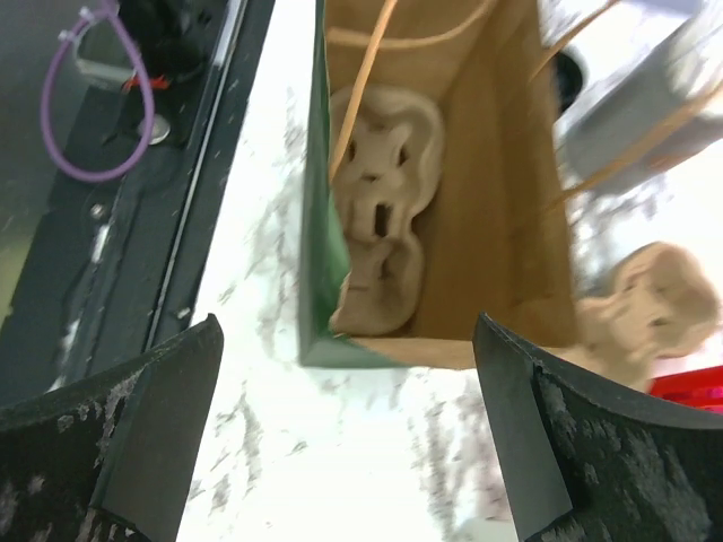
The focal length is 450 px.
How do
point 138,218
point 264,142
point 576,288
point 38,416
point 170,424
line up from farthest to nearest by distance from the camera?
1. point 264,142
2. point 138,218
3. point 576,288
4. point 170,424
5. point 38,416

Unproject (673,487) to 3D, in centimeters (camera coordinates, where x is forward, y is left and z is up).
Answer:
(5.6, -3.9, -2.7)

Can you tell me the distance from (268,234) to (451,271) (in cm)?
20.4

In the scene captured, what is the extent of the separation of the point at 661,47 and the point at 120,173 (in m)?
0.51

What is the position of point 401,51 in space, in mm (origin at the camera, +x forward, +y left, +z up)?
(316, -27, 159)

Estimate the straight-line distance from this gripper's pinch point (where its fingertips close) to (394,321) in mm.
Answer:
272

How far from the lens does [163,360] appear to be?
0.11 meters

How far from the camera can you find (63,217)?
0.43 m

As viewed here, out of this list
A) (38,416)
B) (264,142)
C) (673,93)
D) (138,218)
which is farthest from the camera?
(264,142)

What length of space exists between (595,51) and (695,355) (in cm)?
39.7

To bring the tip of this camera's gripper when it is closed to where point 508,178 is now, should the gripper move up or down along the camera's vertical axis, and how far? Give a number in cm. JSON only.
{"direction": "up", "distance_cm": 7.3}

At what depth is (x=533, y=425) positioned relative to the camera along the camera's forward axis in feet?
0.32

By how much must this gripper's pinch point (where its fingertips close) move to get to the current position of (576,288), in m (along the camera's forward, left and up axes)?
(0.042, -0.098, 0.013)

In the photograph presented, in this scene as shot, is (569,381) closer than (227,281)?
Yes

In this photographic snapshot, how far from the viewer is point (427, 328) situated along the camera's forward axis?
38.6 cm

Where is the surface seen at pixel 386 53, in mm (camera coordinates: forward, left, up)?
(319, -16, 159)

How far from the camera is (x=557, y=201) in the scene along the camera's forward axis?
20.3cm

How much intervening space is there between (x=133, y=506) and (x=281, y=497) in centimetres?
34.3

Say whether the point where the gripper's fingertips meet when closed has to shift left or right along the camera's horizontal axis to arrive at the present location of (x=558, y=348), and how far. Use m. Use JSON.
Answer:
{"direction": "right", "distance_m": 0.092}

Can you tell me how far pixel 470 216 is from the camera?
30.7 centimetres

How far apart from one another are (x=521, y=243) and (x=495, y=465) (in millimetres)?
288

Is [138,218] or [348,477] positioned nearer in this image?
[348,477]

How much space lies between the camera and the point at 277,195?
465 millimetres

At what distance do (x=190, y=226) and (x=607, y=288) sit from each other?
42.4cm

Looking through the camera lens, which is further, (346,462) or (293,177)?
(293,177)

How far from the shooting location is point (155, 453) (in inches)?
4.01

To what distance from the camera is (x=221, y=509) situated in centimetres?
38.9
